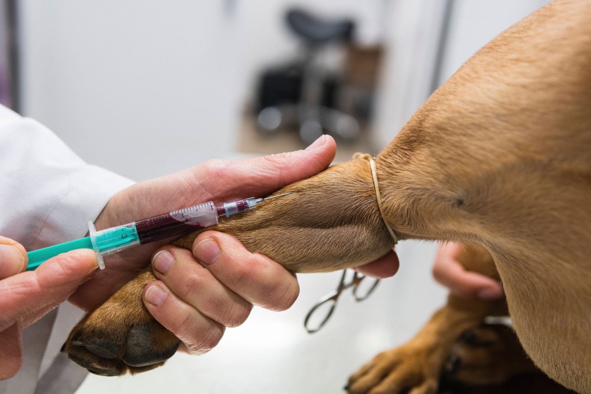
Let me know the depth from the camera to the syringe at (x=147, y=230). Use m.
0.304 m
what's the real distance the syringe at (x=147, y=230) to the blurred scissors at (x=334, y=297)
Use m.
0.107 m
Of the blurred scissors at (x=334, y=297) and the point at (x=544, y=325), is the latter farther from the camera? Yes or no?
No
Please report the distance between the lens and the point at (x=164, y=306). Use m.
0.290 m
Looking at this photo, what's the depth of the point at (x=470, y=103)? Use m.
0.257 m
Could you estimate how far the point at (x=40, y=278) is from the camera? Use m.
0.270 m
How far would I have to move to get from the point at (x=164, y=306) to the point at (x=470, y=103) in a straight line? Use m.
0.167 m
